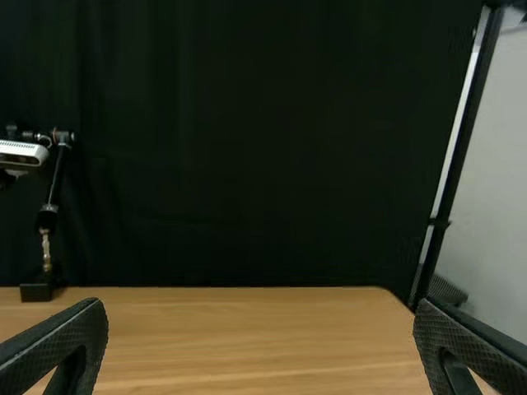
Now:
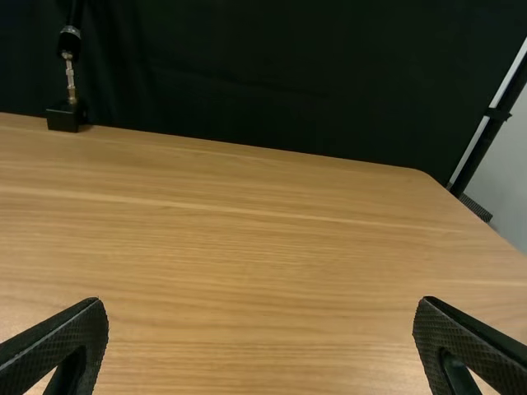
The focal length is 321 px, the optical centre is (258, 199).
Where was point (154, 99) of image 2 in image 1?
[127, 248]
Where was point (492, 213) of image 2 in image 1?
[468, 291]
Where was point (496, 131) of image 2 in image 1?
[441, 238]
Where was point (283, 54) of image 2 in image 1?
[243, 198]
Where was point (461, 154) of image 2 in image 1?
[418, 260]
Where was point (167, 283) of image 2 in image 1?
out of view
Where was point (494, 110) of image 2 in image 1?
[435, 219]
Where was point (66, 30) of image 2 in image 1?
[44, 208]
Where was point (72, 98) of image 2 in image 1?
[46, 265]
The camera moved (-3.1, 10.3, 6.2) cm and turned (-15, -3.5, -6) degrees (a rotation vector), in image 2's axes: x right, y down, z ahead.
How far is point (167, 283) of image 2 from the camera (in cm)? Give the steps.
Match in image 1: out of view, so can't triangulate
Depth ≈ 29.8 cm
